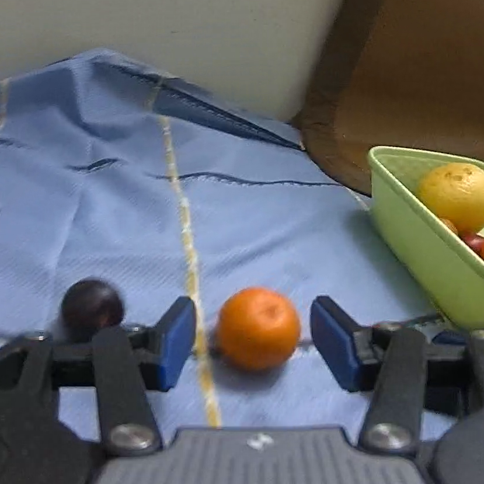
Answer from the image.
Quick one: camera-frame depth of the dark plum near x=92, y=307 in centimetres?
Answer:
16.8
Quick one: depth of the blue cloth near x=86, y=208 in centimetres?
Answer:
25.6
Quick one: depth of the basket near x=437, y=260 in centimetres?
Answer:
25.2
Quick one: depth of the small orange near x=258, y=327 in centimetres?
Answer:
17.8
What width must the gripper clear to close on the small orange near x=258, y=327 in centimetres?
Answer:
3.8
